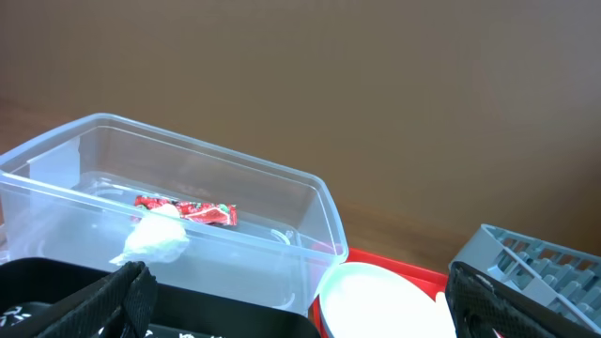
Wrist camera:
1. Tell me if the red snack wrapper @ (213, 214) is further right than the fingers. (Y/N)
N
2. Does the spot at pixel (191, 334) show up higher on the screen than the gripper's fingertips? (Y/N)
N
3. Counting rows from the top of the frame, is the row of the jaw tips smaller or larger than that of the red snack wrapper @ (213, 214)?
larger
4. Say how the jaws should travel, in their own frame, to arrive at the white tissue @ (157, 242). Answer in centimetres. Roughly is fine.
left by 12 cm, down by 10 cm, forward by 14 cm
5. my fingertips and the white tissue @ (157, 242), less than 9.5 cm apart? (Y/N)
N
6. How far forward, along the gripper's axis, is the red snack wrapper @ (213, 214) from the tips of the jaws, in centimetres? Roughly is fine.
29 cm
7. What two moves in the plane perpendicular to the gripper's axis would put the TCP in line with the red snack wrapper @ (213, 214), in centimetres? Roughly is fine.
left by 12 cm, down by 17 cm
